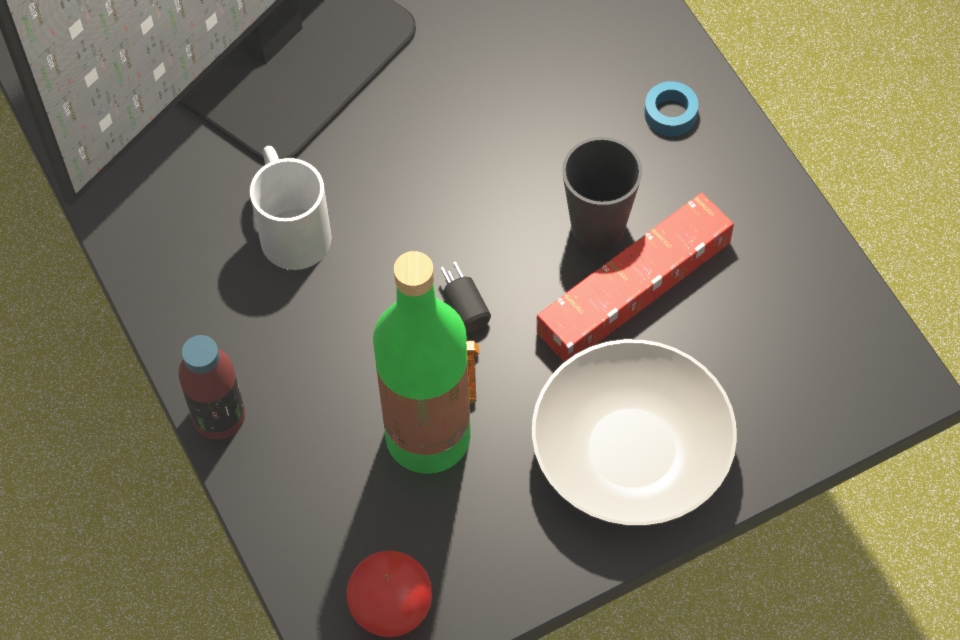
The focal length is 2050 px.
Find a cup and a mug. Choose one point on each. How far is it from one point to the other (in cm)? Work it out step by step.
Cup: at (600, 181), depth ≈ 190.7 cm
Mug: at (290, 199), depth ≈ 192.2 cm
Gap across the image ≈ 29.0 cm
Depth gap = 192.2 − 190.7 = 1.5 cm
Straight-line distance = √(gap across the image² + depth gap²) = √(29.0² + 1.5²) = 29.0 cm
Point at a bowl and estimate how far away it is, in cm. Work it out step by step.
Location: (634, 432)
Opposite edges: (532, 432), (735, 432)
Apparent size = 735 − 532 = 203 px
Real size ≈ 17.7 cm
Distance = focal length × real size / apparent size = 2050 × 17.7 / 203 = 178.7 cm
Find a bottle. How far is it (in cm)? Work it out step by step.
Location: (422, 372)
Opposite edges: (376, 367), (466, 357)
Apparent size = √((466 − 376)² + (367 − 357)²) = 91 px
Real size ≈ 7.3 cm
Distance = focal length × real size / apparent size = 2050 × 7.3 / 91 = 164.5 cm
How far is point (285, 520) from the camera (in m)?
1.79
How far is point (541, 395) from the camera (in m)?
1.80
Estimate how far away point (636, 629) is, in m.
2.37
